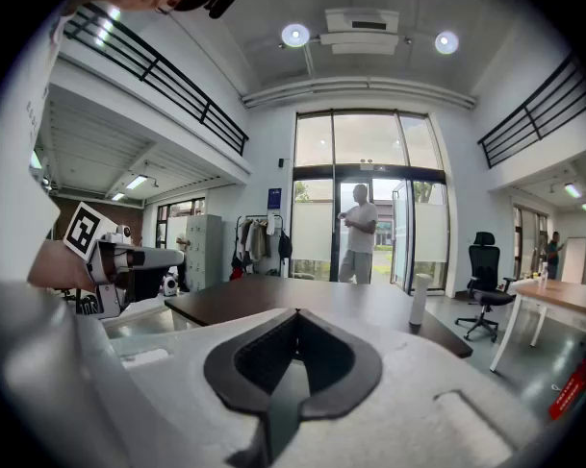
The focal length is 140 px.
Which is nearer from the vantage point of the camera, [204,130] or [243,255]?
[204,130]

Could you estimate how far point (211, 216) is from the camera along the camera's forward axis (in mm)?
2855

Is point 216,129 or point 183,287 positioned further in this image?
point 183,287

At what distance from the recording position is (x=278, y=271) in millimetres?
2715

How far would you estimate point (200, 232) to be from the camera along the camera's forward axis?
2.825 m

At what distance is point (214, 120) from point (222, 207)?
187.7cm

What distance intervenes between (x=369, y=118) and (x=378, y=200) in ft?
6.778

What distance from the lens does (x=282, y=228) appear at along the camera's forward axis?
266.6 cm

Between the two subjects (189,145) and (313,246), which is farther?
(313,246)

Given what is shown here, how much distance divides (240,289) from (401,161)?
362.9cm

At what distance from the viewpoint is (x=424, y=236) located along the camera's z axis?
2.294 m

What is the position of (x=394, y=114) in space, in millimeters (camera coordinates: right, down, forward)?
(2394, -2920, 2510)

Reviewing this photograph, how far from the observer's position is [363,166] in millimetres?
2650

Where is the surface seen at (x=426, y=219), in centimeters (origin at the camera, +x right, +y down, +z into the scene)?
(268.1, -31.2, 229.3)

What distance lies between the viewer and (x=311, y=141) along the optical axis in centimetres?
307.3

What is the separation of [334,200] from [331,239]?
2.620 ft

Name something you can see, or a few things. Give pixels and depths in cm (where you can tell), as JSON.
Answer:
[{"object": "person", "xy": [357, 232]}, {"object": "white cylinder", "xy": [419, 300], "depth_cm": 40.5}]

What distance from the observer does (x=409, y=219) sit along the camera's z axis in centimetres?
238.8
